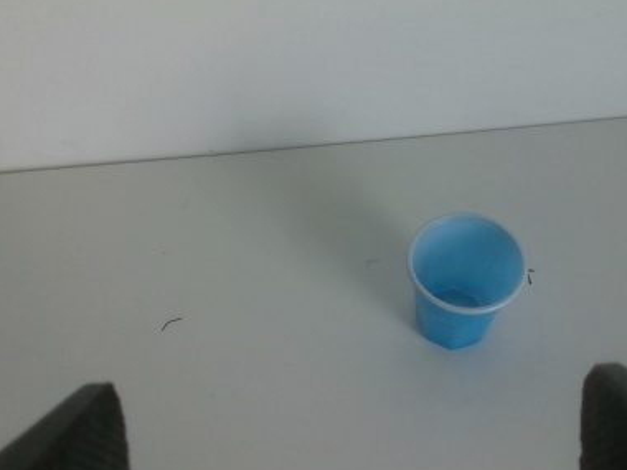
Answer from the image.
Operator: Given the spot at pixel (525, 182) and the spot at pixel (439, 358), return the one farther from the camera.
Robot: The spot at pixel (525, 182).
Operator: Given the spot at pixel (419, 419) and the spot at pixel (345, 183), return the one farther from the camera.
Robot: The spot at pixel (345, 183).
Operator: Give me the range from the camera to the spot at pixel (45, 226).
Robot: 0.578 meters.
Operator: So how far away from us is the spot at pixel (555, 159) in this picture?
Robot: 0.590 meters.
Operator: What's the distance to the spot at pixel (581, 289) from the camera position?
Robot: 0.518 meters.
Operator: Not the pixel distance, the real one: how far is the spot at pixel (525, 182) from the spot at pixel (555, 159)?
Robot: 0.036 meters.
